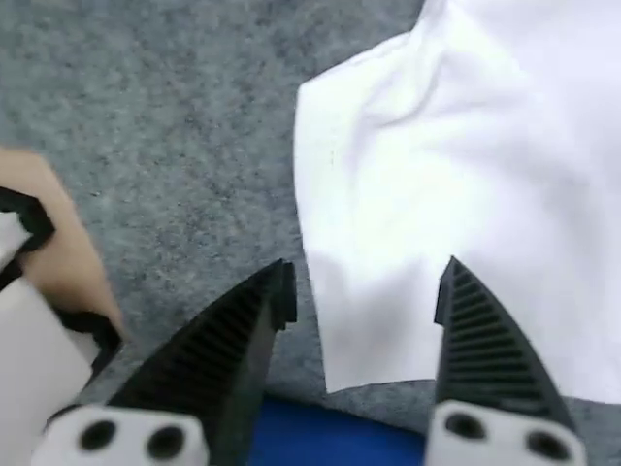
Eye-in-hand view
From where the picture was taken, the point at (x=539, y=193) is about 13.1 cm away.
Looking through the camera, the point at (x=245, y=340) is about 10.2 cm away.
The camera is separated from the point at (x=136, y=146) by 14.0 cm.
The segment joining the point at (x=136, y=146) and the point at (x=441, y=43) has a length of 9.5 cm.
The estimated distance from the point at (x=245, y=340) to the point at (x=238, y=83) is 7.1 cm.
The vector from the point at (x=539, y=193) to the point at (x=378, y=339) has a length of 7.3 cm.
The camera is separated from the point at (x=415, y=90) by 12.1 cm.
